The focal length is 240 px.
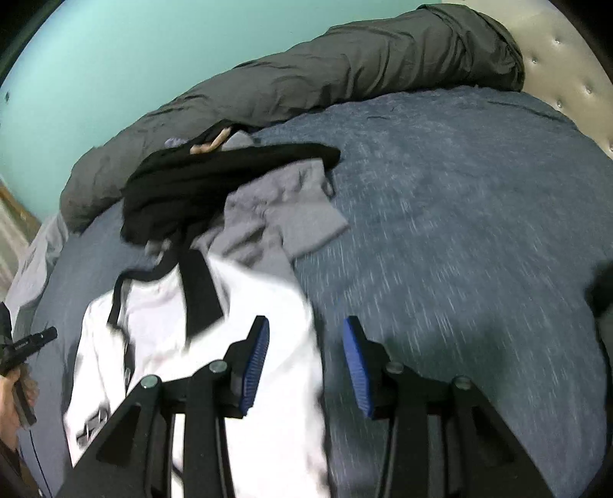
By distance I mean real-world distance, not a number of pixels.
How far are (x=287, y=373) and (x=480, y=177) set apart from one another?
32.7 cm

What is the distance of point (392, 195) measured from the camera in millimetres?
269

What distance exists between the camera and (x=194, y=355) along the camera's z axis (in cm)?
21.0

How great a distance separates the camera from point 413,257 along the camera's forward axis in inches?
8.41

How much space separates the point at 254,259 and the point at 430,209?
209mm

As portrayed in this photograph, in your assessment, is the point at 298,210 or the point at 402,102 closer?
the point at 298,210

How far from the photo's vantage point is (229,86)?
48.6 centimetres

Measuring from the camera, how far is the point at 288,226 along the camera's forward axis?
271mm

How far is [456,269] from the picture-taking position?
0.191 meters

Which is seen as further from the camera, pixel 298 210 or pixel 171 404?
pixel 298 210

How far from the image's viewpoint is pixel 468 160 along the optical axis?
0.859 feet

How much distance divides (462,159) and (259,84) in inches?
19.29

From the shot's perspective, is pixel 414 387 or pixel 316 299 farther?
pixel 316 299

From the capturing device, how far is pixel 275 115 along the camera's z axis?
484 millimetres

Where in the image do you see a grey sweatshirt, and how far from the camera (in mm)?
(284, 214), 276 mm

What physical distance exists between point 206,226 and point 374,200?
22.5cm

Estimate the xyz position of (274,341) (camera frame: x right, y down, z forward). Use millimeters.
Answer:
(-27, 65, 186)

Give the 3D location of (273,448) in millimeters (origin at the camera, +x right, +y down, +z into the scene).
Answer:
(-26, 140, 136)
